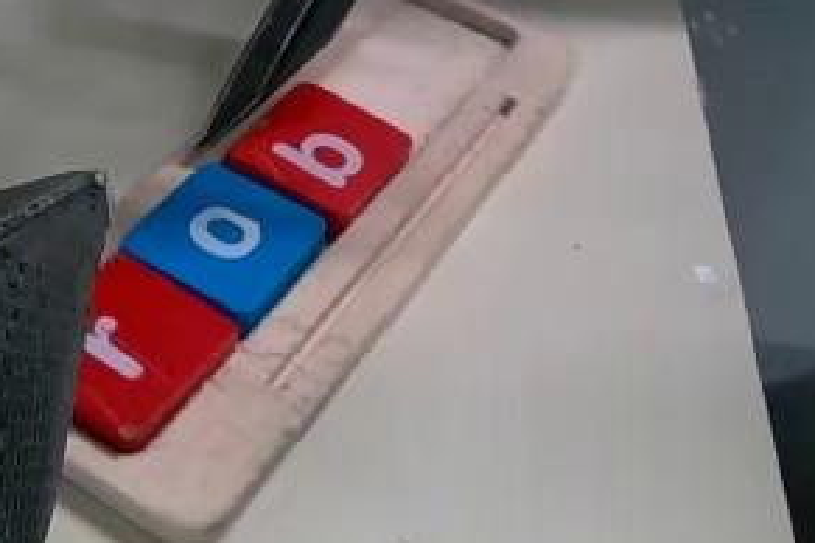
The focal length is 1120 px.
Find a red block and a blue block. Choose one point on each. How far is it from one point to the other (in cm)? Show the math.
Red block: at (152, 340), depth: about 21.5 cm
Blue block: at (228, 239), depth: about 23.6 cm
Difference in the image plane: about 2.1 cm
Depth difference = 23.6 - 21.5 = 2.1 cm
Distance = sqrt(difference in the image plane^2 + depth difference^2) = sqrt(2.1^2 + 2.1^2) = 3.0 cm
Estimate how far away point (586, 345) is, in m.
0.243
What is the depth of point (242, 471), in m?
0.203
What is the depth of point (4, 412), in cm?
7.7
